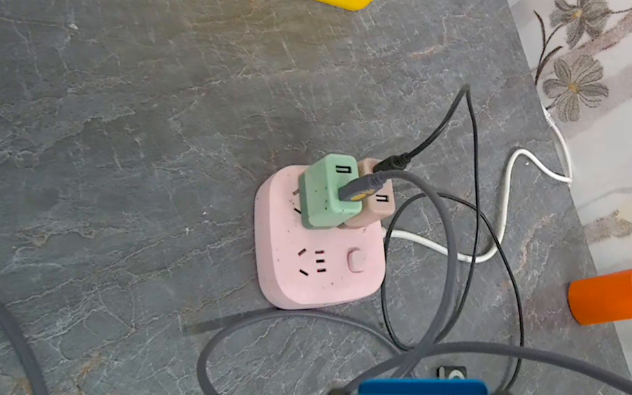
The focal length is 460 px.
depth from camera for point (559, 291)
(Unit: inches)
21.9
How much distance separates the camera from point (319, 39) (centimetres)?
45.6
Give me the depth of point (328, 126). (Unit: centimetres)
43.2
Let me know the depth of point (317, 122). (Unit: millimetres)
428
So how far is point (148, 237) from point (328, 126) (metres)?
0.175
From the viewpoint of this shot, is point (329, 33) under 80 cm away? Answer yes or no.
Yes
